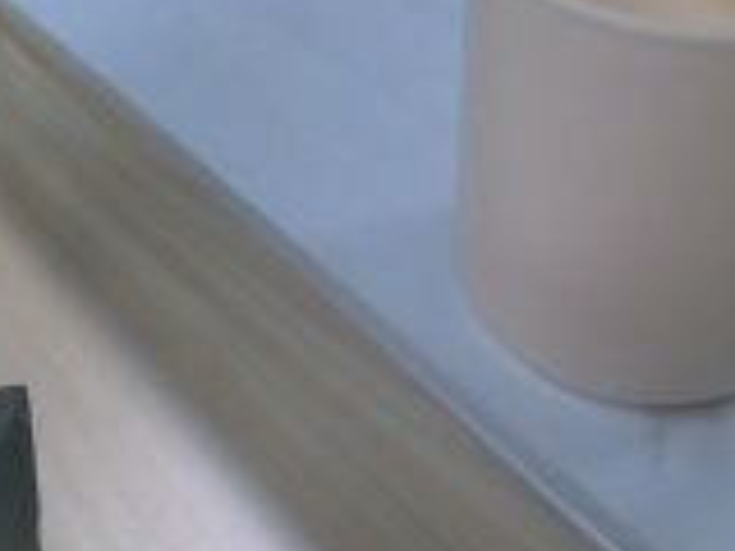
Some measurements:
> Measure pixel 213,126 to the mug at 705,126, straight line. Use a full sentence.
The direct distance between pixel 213,126 and the mug at 705,126 works out to 7 in.
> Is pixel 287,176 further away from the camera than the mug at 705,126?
Yes.
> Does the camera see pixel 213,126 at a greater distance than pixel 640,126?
Yes.
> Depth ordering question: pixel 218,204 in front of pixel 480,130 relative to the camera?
No.
